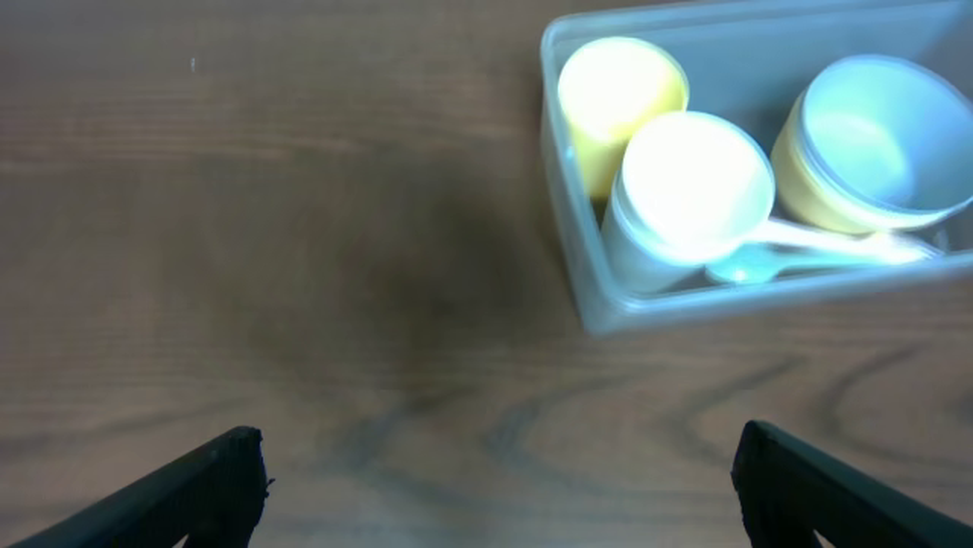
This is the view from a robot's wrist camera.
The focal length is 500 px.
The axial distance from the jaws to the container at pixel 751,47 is 30 cm.
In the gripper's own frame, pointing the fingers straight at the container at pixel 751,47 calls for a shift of 18 cm to the right and 6 cm up.
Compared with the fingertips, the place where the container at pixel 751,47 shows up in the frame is higher.
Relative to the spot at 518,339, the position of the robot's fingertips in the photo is lower.
